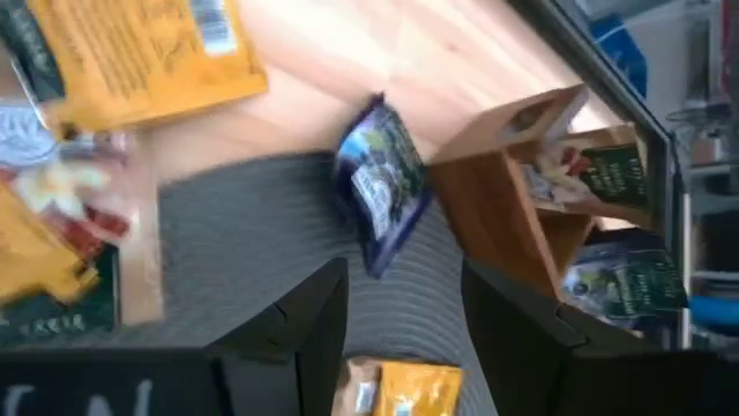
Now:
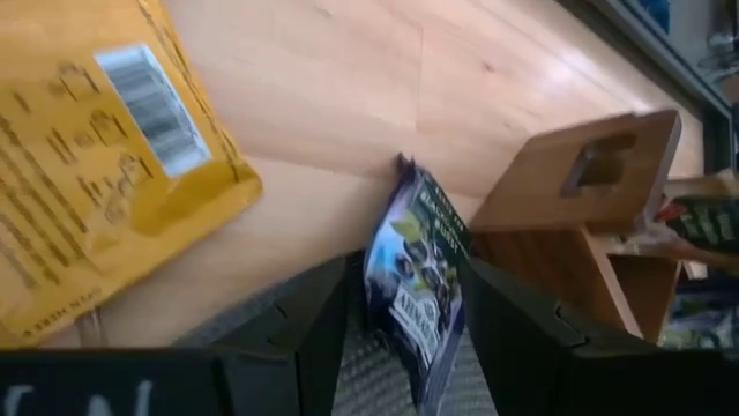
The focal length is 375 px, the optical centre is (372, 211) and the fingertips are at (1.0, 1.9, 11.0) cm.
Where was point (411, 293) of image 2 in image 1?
[369, 174]
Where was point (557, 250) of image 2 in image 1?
[487, 174]
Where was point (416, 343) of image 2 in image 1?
[369, 210]
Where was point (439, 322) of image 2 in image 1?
[390, 210]
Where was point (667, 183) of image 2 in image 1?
[576, 135]
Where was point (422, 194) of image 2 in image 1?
[387, 123]
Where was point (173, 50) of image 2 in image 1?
out of view
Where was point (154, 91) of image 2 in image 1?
out of view
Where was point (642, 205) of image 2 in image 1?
[545, 134]
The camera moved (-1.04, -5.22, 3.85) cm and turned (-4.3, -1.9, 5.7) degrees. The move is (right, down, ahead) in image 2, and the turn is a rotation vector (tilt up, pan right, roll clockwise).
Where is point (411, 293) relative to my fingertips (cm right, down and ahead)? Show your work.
In image 1: (369, 174)
Lens distortion: small
Corrected for the turn = (369, 174) rotated by (4.3, 1.9, -5.7) degrees = (376, 145)
Parallax in y = 145 − 293 = -148 px
Pixels from centre = 145 − 211 = -66 px
Depth = (focal length × move down − pixels from centre × move ahead) ÷ parallax = (375 × (-5.22) − (-66) × 3.85) ÷ (-148) = (-1957.5 − (-254.1)) ÷ (-148) = -1703.4 ÷ (-148) = 11.5 cm
Right of the camera = (x − centre x) × depth ÷ focal length = (411 − 372) × 11.5 ÷ 375 = 1.2 cm
Down from the camera = (y − centre y) × depth ÷ focal length = (293 − 211) × 11.5 ÷ 375 = 2.5 cm
From the fingertips = (right, down, depth) − fingertips = (1.2, 2.5, 11.5) − (1.0, 1.9, 11.0) = (0.2, 0.6, 0.5) cm
Between the fingers? yes
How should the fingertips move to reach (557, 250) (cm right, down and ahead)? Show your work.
In image 1: (487, 174)
Lens distortion: small
Corrected for the turn = (487, 174) rotated by (4.3, 1.9, -5.7) degrees = (496, 133)
Parallax in y = 133 − 250 = -117 px
Pixels from centre = 133 − 211 = -78 px
Depth = (focal length × move down − pixels from centre × move ahead) ÷ parallax = (375 × (-5.22) − (-78) × 3.85) ÷ (-117) = (-1957.5 − (-300.3)) ÷ (-117) = -1657.2 ÷ (-117) = 14.2 cm
Right of the camera = (x − centre x) × depth ÷ focal length = (557 − 372) × 14.2 ÷ 375 = 7.0 cm
Down from the camera = (y − centre y) × depth ÷ focal length = (250 − 211) × 14.2 ÷ 375 = 1.5 cm
From the fingertips = (right, down, depth) − fingertips = (7.0, 1.5, 14.2) − (1.0, 1.9, 11.0) = (6.0, -0.4, 3.2) cm
Between the fingers? no
